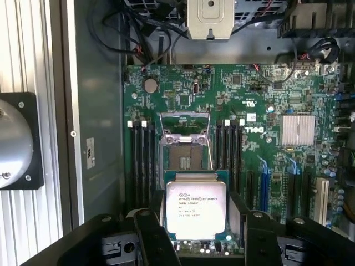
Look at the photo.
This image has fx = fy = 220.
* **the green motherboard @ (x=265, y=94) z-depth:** 0.31 m
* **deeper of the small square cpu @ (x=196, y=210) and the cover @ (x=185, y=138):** the cover
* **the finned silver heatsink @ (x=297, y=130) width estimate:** 0.05 m
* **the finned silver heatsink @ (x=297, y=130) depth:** 0.30 m
